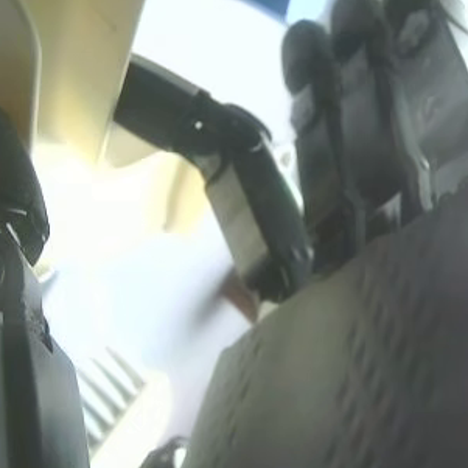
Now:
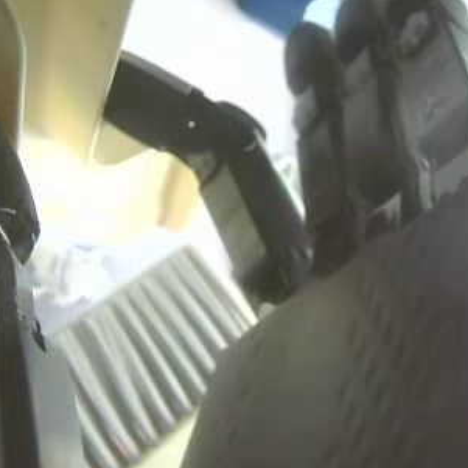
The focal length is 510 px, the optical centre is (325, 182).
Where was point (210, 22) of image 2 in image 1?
[192, 1]
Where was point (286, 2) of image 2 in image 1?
out of view
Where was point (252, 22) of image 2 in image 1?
out of view
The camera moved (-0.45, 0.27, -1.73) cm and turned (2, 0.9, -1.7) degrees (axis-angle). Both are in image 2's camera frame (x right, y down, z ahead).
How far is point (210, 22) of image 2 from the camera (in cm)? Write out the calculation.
In image 1: (192, 1)
Lens distortion: small
Without the rotation = (192, 1) rotated by (-2, -0.9, 1.7) degrees = (190, 16)
Disparity in x = 190 − 210 = -20 px
Pixels from centre = 190 − 325 = -135 px
Depth = (focal length × move right − pixels from centre × move ahead) / disparity = (510 × (-0.45) − (-135) × (-1.73)) / (-20) = (-229.5 − 233.55) / (-20) = -463.05 / (-20) = 23.2 cm
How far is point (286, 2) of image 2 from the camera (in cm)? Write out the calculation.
In image 1: out of view, so can't triangulate
Depth ≈ 23.3 cm
